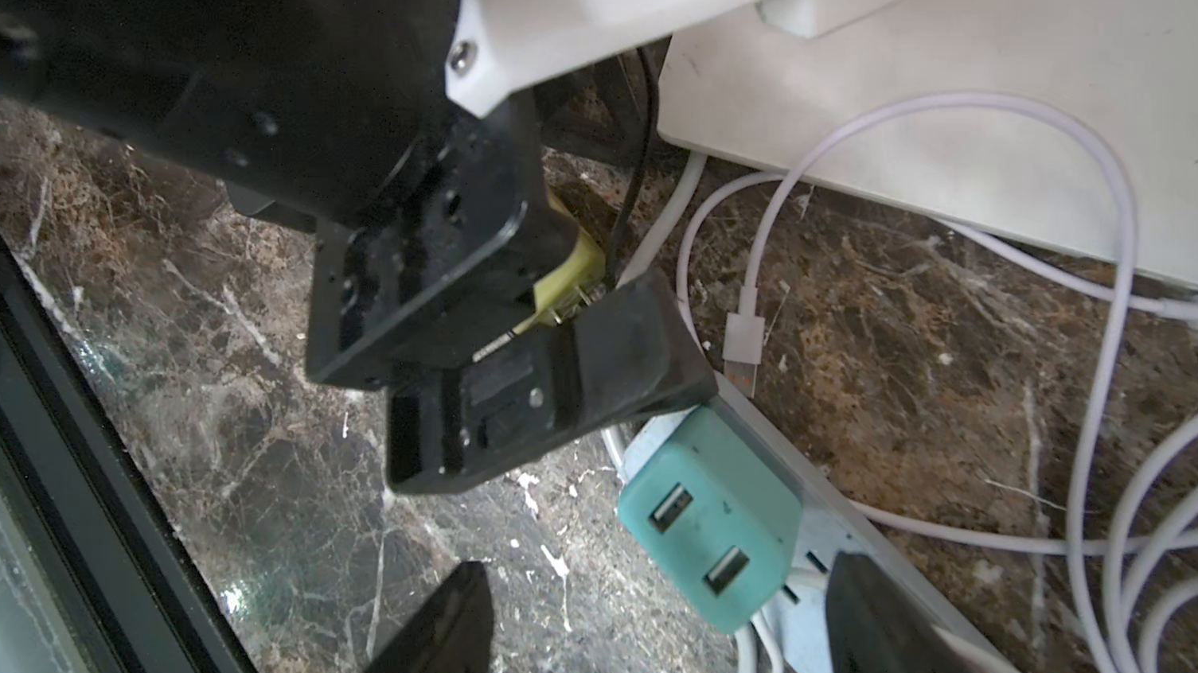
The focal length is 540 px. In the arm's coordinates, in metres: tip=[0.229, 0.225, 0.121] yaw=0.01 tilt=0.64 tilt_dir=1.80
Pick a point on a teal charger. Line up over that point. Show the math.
Teal charger: at (710, 511)
Spot straight below the gripper: (687, 531)
Gap right in the picture: about 0.006 m
Gap up in the picture: about 0.005 m
Picture right, in the arm's axes = (cos(yaw), sin(yaw)) = (cos(0.01), sin(0.01)) = (1.000, 0.010)
Picture up, in the arm's axes = (-sin(yaw), cos(yaw)) = (-0.010, 1.000)
Move = gap right * picture right + gap up * picture up = 0.006 * (1.000, 0.010) + 0.005 * (-0.010, 1.000) = (0.006, 0.005) m
Target = tip + move = (0.229, 0.225) + (0.006, 0.005) = (0.235, 0.230) m
Length of the move = sqrt(0.006^2 + 0.005^2) = 0.008 m
Lined up already (within 0.02 m)? 0.008 < 0.02, so yes
